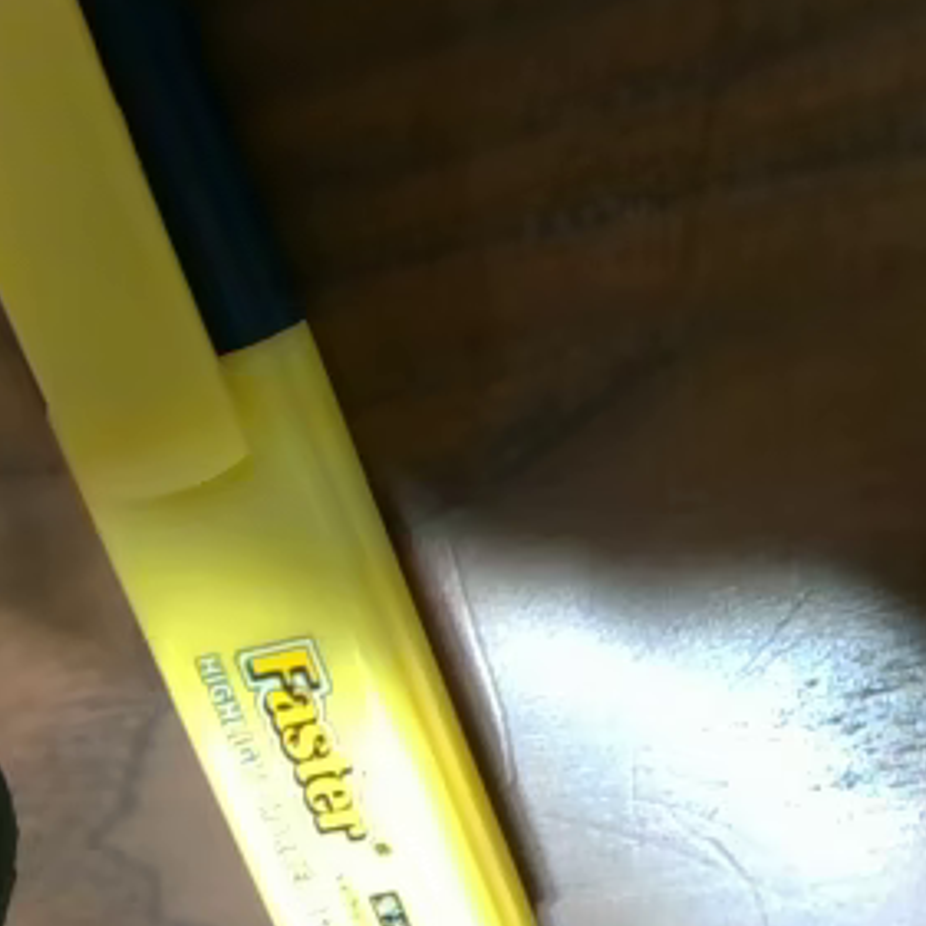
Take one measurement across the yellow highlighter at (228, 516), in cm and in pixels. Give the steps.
Real span ≈ 2.4 cm
Edges: (113, 563), (358, 465)
Span in pixels = sqrt((358 - 113)^2 + (563 - 465)^2) = 264 px
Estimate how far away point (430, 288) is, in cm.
10.0
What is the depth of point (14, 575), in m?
0.11
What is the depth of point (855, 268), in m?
0.10
